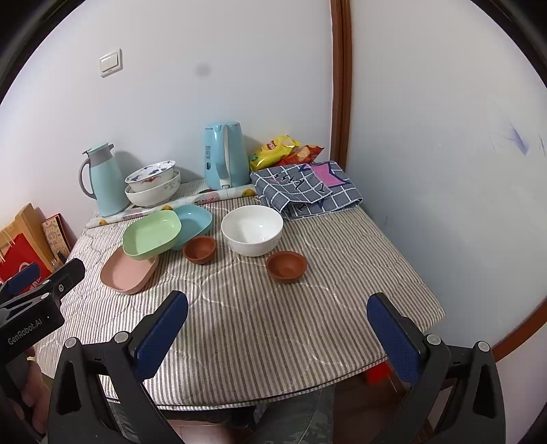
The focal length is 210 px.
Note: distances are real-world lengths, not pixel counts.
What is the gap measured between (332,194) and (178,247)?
0.409 meters

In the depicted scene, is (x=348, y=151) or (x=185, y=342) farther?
(x=348, y=151)

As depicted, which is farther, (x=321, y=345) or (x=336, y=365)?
(x=321, y=345)

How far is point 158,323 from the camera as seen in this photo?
0.248ft

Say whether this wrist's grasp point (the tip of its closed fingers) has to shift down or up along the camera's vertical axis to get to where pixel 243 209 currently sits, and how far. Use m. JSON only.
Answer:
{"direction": "up", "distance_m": 0.086}

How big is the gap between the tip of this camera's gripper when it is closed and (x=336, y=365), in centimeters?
21.2

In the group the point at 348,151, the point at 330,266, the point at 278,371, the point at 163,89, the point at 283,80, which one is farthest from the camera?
the point at 348,151

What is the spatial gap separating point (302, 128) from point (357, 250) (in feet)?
1.699

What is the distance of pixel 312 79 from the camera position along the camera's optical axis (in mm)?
601

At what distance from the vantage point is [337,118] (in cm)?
68.3

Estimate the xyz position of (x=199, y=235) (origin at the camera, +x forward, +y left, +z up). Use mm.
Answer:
(434, 170, -5)

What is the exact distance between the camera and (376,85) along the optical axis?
46.8cm

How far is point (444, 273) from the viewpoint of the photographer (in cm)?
39.4

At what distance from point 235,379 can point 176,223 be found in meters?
0.337

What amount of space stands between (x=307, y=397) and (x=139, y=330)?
355 millimetres

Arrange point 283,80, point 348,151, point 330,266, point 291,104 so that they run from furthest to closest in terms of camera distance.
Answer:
point 348,151 > point 291,104 > point 283,80 > point 330,266

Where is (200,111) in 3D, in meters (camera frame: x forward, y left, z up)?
(0.582, 0.256, 0.405)

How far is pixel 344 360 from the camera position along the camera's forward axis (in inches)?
10.01

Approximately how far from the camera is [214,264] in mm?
404

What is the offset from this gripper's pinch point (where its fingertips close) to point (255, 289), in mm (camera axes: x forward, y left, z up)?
(226, 40, -62)

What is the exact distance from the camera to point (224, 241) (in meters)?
0.454

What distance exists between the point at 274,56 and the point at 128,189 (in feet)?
2.134

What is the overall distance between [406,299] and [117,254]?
0.625 metres

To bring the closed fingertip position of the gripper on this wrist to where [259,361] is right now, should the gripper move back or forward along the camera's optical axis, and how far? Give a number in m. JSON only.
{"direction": "forward", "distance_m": 0.129}

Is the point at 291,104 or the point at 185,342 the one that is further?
the point at 291,104

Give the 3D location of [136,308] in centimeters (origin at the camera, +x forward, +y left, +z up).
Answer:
(31.0, 26.3, -14.0)

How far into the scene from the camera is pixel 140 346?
0.197 feet
